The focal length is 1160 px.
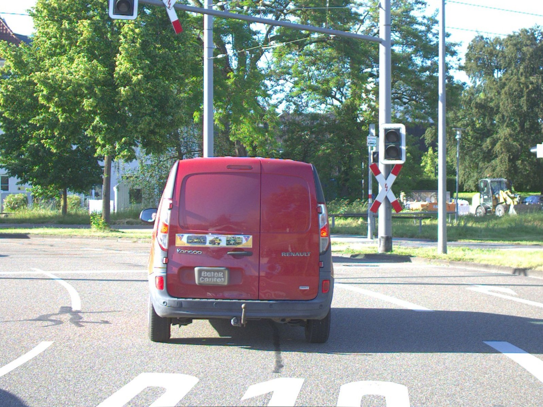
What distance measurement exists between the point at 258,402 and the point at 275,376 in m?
1.18

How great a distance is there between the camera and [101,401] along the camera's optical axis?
8.06 metres

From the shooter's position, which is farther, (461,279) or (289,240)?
(461,279)

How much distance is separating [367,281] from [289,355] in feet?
30.8

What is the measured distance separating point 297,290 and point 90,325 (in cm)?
318

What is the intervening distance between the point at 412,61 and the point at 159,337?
4692cm

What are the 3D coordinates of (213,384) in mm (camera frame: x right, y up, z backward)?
(-444, -1372, -8889)

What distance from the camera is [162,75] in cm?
4188

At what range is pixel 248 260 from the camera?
10.3m

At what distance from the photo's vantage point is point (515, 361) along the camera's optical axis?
10378 millimetres

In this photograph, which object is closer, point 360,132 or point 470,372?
point 470,372

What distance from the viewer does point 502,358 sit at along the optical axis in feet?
34.5

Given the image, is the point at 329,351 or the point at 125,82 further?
the point at 125,82

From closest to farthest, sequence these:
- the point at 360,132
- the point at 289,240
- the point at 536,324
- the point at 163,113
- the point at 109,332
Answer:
the point at 289,240 < the point at 109,332 < the point at 536,324 < the point at 163,113 < the point at 360,132

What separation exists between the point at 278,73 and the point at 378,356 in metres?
46.4

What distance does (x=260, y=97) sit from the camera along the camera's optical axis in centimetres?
4637

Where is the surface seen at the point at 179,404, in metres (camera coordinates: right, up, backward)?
(-0.64, -1.39, -8.09)

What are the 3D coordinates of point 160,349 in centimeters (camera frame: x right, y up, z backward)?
(-103, -134, -1076)

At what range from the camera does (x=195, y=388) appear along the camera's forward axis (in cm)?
876

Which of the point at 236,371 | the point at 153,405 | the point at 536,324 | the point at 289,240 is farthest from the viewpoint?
the point at 536,324

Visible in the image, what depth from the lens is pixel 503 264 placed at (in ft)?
76.2

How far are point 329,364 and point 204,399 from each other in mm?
1981

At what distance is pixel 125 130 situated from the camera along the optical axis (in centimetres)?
4033
